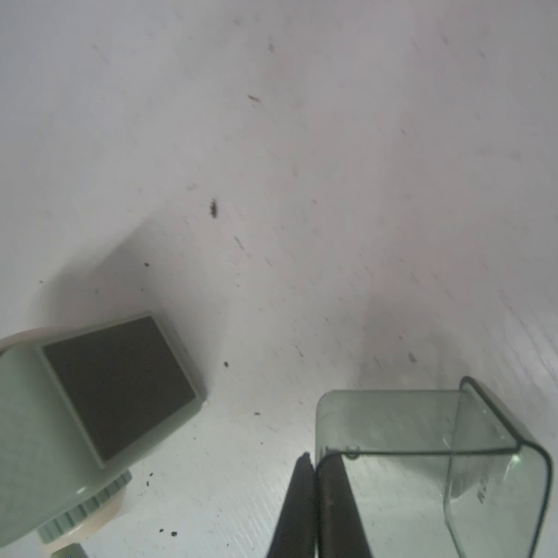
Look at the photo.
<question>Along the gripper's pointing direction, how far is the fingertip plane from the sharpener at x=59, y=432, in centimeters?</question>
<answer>0.5 centimeters.</answer>
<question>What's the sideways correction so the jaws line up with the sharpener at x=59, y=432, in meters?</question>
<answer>Left by 0.076 meters.</answer>
